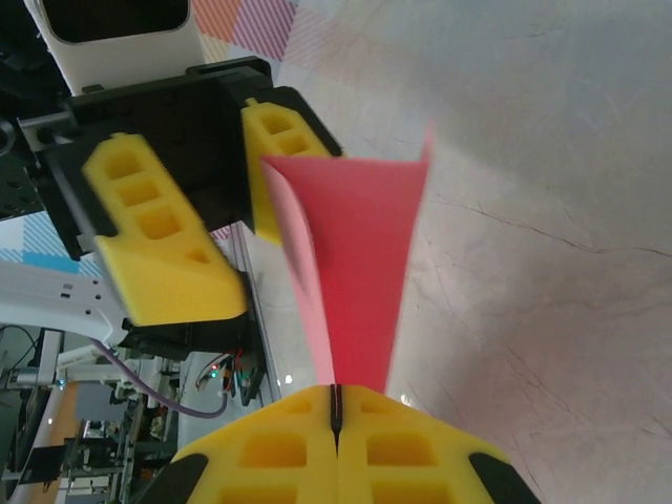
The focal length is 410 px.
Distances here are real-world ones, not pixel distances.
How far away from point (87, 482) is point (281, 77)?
3.444 meters

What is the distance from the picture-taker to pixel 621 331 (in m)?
0.129

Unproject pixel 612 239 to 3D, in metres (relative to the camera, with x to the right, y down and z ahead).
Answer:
(0.094, -0.005, 0.136)

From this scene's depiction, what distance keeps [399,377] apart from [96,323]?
347mm

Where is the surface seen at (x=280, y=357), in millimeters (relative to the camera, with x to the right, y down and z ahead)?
(-50, 105, 415)

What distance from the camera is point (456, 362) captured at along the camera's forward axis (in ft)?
0.631

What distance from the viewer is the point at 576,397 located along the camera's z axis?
0.138 m

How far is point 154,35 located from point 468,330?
17.3cm

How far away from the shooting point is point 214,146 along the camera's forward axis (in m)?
0.170

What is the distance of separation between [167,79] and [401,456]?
149mm

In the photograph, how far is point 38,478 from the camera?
279.4cm

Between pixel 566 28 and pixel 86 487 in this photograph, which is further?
pixel 86 487

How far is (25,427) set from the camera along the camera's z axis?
9.403ft

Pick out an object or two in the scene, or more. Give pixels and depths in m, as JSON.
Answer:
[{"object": "paper", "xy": [362, 242], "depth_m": 0.104}]

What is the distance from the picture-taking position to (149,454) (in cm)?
347.3

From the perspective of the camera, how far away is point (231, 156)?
0.557ft

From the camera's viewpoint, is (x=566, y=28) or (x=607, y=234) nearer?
(x=607, y=234)

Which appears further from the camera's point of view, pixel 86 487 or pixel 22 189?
pixel 86 487
